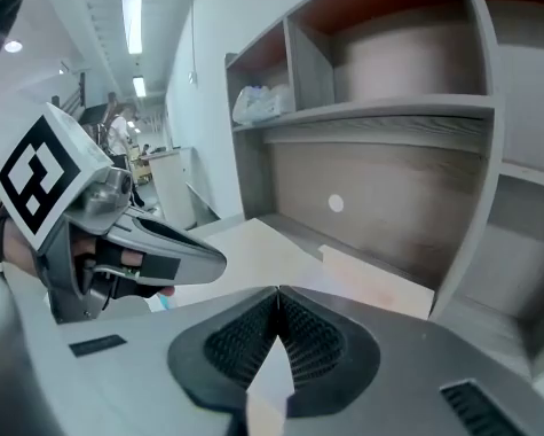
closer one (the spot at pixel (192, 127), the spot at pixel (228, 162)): the spot at pixel (228, 162)
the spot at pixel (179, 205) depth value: 154.6 centimetres
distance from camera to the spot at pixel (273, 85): 46.9 centimetres
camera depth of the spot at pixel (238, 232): 54.4 centimetres
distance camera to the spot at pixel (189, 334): 5.6 centimetres
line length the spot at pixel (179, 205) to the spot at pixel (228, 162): 87.0 centimetres
